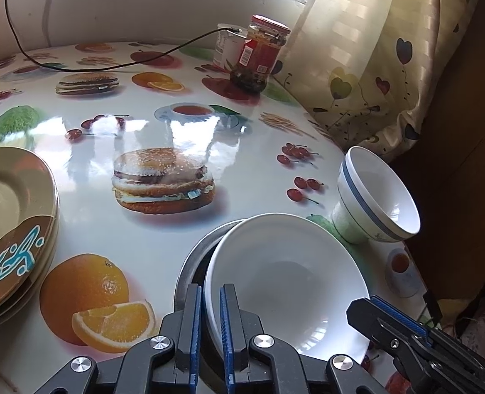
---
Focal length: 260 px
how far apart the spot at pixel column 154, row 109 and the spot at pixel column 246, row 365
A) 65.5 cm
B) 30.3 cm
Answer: B
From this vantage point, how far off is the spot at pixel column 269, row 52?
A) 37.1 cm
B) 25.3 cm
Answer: A
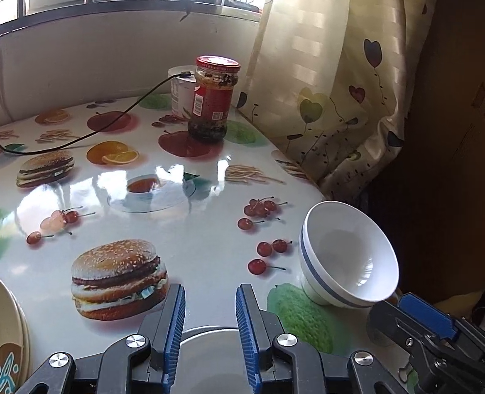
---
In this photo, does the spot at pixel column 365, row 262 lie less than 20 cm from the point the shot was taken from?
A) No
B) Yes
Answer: A
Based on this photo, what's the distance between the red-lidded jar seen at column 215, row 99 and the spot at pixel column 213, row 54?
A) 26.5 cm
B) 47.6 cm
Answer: A
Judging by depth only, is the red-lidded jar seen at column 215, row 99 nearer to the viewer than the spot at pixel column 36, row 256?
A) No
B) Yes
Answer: A
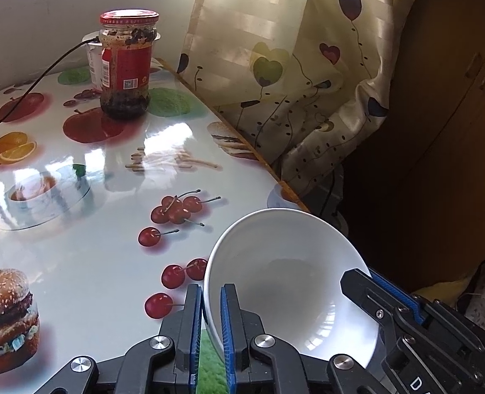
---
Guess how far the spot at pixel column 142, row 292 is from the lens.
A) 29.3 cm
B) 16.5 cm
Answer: B
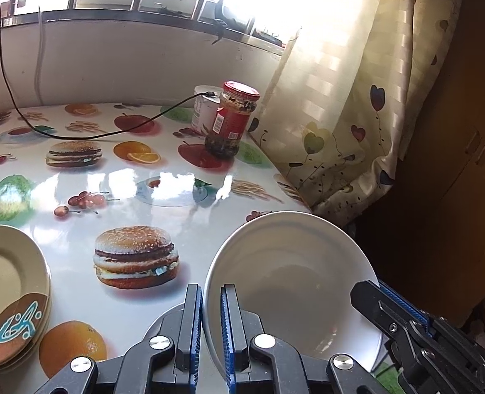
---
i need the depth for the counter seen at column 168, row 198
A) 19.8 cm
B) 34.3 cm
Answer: B
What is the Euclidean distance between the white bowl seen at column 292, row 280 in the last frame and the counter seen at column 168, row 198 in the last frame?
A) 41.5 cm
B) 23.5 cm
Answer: B
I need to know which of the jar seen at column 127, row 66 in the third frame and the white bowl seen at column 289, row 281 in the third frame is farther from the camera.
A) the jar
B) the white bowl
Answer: A
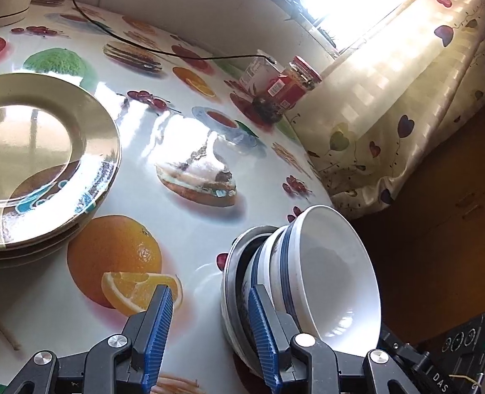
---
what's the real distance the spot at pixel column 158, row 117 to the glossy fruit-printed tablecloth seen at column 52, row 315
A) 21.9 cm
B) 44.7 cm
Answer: A
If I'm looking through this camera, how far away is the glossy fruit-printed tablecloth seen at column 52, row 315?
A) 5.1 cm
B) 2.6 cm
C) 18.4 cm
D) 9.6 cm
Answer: D
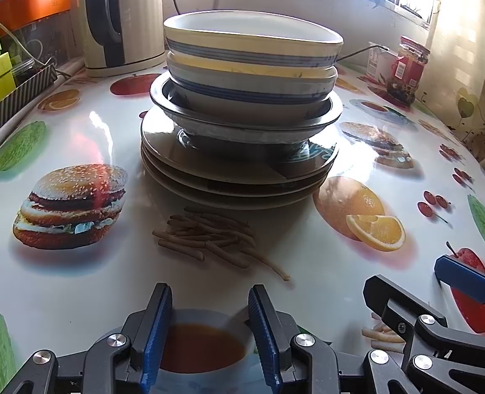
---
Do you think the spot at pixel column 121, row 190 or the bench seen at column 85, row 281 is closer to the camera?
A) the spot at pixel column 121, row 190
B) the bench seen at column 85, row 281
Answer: B
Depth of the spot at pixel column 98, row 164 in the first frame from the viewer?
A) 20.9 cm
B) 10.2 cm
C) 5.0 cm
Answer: A
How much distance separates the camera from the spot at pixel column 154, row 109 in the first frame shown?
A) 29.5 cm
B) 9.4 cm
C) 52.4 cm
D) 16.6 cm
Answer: A
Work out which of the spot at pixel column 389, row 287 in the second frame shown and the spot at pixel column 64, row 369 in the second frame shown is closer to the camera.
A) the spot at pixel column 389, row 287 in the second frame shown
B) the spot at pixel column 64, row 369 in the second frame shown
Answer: B
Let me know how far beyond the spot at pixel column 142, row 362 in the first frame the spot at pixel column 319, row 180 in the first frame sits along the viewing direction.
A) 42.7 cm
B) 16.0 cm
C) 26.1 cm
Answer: C
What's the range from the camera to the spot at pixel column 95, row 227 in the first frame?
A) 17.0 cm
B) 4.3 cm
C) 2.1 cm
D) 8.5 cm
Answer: A
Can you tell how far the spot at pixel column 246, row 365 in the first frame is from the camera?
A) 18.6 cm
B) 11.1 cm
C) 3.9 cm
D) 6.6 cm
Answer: D
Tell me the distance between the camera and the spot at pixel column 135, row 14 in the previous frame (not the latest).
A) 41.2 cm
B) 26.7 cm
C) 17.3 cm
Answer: A
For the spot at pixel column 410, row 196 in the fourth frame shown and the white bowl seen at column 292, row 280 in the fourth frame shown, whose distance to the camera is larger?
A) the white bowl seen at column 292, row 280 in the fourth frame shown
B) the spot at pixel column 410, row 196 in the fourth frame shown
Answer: B
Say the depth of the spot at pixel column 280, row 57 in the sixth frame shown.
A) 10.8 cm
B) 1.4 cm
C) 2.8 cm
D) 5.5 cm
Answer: A
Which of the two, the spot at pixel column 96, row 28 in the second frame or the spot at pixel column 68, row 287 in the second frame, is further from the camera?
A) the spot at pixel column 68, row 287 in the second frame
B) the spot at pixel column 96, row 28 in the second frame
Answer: B
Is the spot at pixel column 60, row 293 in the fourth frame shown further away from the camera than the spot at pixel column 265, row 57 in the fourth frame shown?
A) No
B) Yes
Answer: A
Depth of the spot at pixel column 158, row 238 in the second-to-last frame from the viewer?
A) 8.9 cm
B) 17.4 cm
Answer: B
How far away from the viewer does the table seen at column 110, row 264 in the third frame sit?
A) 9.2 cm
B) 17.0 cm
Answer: B
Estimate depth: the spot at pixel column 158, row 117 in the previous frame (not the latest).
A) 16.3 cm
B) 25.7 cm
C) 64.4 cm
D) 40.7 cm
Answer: B
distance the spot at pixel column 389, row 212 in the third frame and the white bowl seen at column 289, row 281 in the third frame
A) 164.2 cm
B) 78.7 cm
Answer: B
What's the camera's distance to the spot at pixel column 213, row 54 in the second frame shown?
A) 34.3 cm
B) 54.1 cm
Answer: B
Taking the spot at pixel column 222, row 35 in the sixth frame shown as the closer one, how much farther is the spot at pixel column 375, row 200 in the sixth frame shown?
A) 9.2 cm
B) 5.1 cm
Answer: A
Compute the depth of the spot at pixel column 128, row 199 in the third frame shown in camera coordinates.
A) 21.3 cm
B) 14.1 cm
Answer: A
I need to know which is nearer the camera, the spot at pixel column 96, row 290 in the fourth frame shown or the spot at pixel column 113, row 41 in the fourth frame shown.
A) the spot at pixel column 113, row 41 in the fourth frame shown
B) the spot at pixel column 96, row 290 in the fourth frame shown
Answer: B
